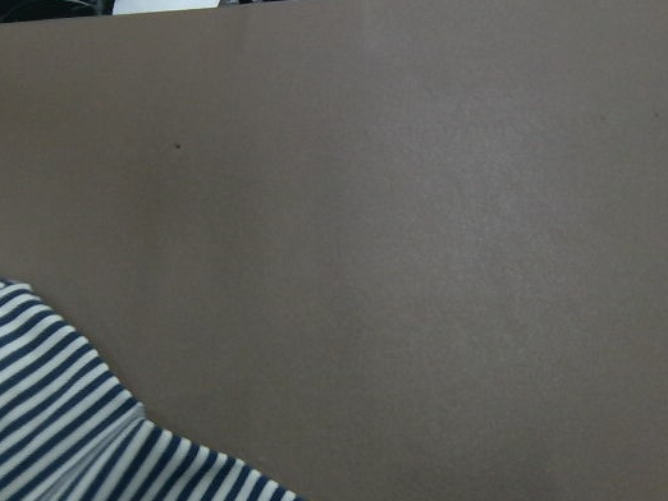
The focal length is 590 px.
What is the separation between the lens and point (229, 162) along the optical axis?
234 mm

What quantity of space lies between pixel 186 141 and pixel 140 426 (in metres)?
0.116

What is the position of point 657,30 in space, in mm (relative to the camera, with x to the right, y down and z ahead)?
(137, -94, 247)

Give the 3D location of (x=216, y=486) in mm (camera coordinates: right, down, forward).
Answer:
(-35, 71, 180)

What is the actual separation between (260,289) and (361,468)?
69 mm

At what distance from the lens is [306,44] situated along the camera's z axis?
0.850ft

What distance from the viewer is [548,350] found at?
0.191 metres

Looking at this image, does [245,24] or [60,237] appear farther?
[245,24]

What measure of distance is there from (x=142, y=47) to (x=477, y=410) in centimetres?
20.9

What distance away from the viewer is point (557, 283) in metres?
0.201

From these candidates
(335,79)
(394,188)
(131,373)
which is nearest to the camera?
(131,373)

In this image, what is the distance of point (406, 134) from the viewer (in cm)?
23.4

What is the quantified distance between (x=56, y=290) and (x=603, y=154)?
20.9 cm

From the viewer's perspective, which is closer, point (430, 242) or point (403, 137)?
point (430, 242)

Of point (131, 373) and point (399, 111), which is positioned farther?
point (399, 111)

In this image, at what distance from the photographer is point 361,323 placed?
0.200 m

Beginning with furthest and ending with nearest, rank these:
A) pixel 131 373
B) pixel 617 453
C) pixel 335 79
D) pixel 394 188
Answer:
pixel 335 79
pixel 394 188
pixel 131 373
pixel 617 453

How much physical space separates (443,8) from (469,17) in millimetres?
12

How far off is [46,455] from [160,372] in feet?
0.136

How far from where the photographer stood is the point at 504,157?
22.5cm

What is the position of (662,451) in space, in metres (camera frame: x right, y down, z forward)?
(0.097, 0.060, 0.174)

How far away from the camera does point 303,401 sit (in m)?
0.190

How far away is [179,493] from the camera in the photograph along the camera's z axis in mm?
180
